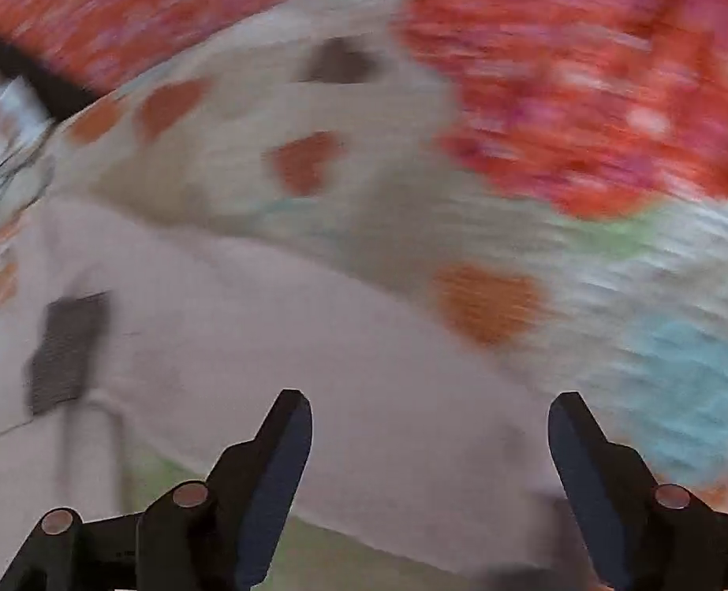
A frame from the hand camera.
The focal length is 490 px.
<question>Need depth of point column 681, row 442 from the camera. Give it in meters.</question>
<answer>Approximately 0.204 meters.</answer>
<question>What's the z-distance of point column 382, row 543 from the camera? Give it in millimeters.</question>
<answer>Approximately 216 millimeters.</answer>
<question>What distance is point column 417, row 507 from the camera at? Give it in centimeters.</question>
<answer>Approximately 22.2 centimeters.</answer>
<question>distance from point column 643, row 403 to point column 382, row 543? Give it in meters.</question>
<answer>Approximately 0.152 meters.</answer>
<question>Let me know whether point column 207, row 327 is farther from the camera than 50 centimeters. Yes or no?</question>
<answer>No.</answer>
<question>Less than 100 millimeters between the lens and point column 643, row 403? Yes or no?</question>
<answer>No.</answer>
